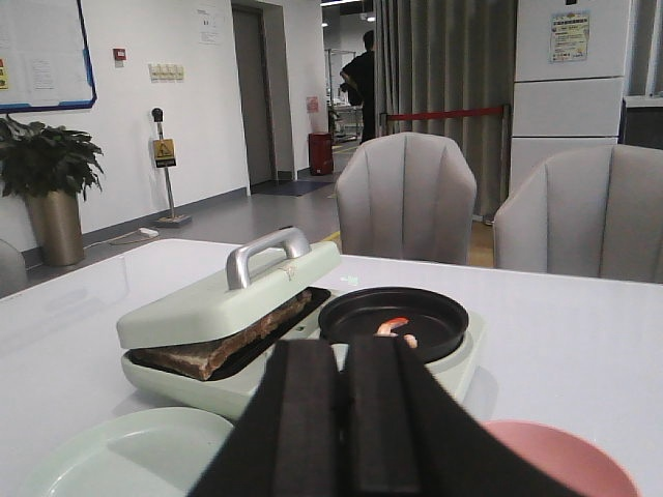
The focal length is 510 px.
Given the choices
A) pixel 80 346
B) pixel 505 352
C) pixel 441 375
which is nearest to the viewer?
pixel 441 375

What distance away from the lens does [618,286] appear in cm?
81.3

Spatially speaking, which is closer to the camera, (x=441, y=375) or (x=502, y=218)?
(x=441, y=375)

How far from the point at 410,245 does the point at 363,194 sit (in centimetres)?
26.5

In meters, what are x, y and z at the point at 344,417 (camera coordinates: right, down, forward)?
(0.003, 0.032, 0.089)

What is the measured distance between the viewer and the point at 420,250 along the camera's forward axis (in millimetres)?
1877

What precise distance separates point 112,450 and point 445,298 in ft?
1.26

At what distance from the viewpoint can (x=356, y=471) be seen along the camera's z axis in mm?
73

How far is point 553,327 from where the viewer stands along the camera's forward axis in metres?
0.69

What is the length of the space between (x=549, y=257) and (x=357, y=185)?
747mm

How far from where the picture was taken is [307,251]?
1.976 feet

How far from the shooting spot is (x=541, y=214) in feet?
4.17

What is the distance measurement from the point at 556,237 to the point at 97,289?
1.04 m

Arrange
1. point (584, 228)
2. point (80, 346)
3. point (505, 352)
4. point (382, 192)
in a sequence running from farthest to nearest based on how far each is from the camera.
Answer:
point (382, 192) > point (584, 228) > point (80, 346) > point (505, 352)

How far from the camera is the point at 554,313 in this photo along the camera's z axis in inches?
28.75

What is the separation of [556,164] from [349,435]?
4.391 feet

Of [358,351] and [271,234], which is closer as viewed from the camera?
[358,351]

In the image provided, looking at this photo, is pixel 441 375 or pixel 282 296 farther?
pixel 282 296

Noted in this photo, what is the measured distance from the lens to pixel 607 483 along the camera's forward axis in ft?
1.24

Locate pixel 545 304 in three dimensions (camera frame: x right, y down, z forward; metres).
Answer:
(0.320, 0.101, 0.759)

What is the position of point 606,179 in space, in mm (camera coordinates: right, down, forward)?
(674, -138, 1248)

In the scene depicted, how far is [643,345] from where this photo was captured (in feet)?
2.07

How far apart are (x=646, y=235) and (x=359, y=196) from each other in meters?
0.92
